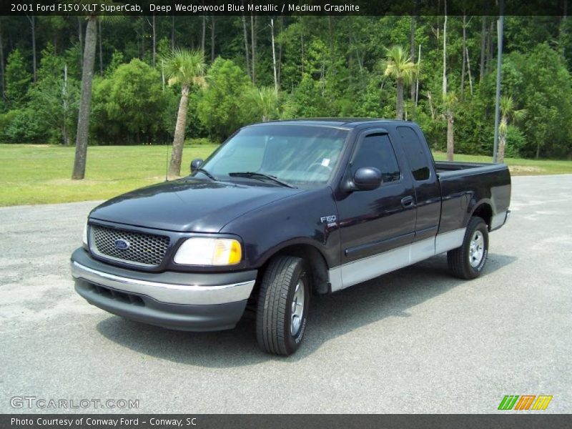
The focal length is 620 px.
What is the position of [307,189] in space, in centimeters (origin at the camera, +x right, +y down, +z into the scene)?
(18, -20, 509)

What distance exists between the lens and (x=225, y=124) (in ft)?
253

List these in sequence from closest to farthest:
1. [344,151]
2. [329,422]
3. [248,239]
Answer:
[329,422]
[248,239]
[344,151]

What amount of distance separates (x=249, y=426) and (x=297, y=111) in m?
70.0

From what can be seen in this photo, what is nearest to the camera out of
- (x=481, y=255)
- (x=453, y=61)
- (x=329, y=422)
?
(x=329, y=422)

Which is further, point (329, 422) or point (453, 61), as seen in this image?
point (453, 61)

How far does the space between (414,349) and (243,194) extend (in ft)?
6.07

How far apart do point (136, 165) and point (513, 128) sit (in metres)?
39.1

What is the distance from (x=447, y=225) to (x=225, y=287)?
337 cm

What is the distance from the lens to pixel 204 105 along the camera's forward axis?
3019 inches

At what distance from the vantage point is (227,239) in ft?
14.2

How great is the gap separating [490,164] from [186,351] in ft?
17.3

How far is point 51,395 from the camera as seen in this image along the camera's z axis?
13.1 ft

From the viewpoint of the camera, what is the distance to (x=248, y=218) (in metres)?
4.47

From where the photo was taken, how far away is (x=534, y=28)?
75.6 meters

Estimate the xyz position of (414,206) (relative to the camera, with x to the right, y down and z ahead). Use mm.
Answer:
(1274, -82, 6117)

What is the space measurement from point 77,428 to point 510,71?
65027mm

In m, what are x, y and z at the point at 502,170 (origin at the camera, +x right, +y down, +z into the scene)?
(2.82, -0.57, 8.02)

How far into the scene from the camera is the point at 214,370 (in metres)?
4.47

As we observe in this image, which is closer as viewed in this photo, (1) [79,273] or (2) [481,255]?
(1) [79,273]

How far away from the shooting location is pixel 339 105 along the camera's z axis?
2931 inches

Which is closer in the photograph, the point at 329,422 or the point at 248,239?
the point at 329,422

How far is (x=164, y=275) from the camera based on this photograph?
432 cm
